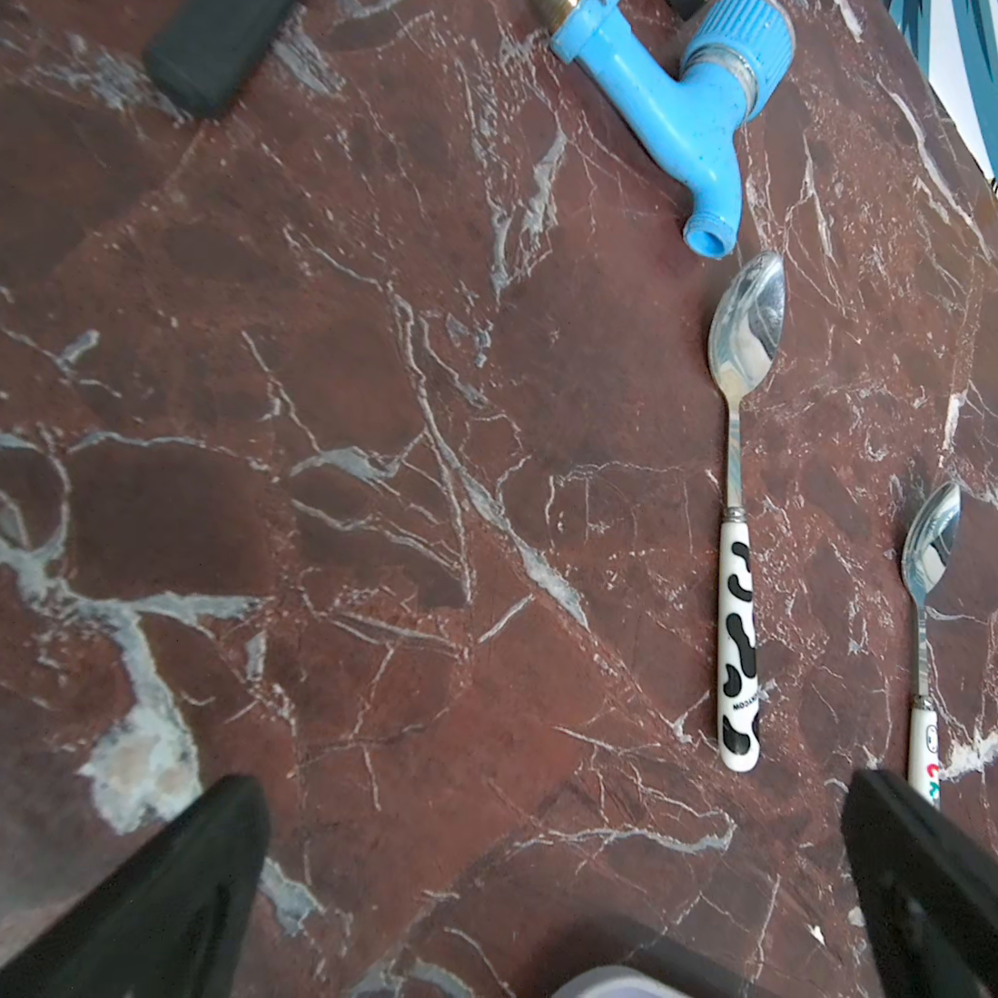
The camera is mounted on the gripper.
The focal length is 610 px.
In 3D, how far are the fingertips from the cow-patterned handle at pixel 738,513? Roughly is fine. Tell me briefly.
About 16 cm from the cow-patterned handle at pixel 738,513.
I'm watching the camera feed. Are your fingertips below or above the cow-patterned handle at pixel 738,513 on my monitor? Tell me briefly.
In the photo, the fingertips are below the cow-patterned handle at pixel 738,513.
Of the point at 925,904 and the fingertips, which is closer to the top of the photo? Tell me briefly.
The fingertips are closer to the top edge than the point at 925,904.
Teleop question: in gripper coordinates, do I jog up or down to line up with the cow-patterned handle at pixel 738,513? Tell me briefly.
It's down.
